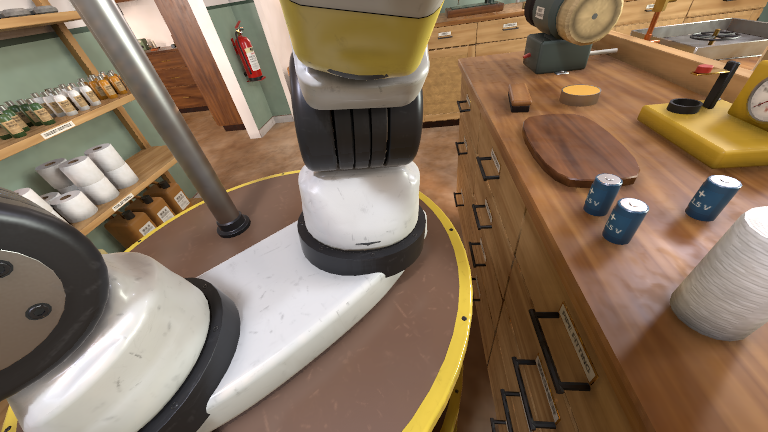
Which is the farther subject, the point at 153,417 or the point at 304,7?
the point at 153,417

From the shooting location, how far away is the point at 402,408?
26.1 centimetres

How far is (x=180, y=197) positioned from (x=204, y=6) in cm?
180.0

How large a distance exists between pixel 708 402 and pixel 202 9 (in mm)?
3488

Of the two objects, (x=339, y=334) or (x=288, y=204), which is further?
(x=288, y=204)

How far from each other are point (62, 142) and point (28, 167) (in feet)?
0.641

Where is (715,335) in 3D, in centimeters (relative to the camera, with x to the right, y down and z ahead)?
(33.1, 11.9, 28.4)

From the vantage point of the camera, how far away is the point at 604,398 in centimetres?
32.9

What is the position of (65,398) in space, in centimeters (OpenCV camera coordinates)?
(-19.6, 11.2, 17.6)

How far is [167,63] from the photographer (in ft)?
12.740

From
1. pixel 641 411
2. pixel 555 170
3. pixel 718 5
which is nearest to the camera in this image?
pixel 641 411

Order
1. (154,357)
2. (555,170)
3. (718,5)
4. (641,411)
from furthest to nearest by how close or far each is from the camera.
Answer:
(718,5) → (555,170) → (641,411) → (154,357)

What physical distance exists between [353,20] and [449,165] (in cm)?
221.7

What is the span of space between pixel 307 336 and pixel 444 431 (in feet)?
0.990

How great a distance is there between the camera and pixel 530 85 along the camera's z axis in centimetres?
90.9

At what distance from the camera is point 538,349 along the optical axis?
52.4cm

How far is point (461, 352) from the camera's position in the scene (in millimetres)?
294

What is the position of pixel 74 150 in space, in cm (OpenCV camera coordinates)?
(-160.7, -34.0, 147.9)

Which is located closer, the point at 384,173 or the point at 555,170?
the point at 384,173

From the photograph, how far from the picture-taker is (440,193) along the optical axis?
1.996m

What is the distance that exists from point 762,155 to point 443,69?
7.561 feet

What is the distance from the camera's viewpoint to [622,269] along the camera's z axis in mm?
362

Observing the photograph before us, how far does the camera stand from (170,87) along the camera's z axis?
409.6 cm
